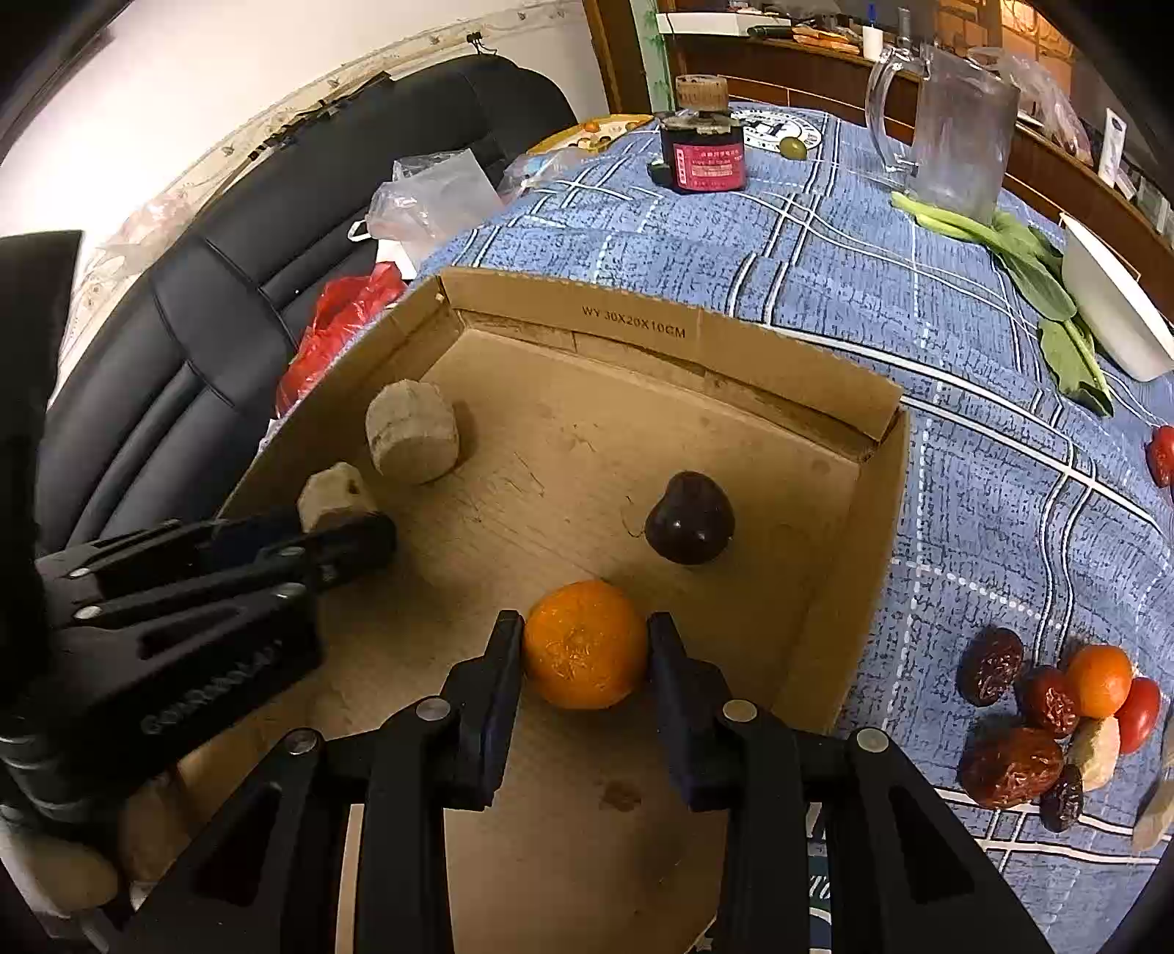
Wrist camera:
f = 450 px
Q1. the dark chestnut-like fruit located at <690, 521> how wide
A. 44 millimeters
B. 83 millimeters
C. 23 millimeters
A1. C. 23 millimeters

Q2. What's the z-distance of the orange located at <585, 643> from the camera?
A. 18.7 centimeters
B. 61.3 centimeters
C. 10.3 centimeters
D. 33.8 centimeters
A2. C. 10.3 centimeters

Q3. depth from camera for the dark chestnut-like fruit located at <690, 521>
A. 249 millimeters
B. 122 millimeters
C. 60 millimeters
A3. B. 122 millimeters

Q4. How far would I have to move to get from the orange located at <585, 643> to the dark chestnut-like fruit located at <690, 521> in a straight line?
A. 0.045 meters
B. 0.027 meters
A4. A. 0.045 meters

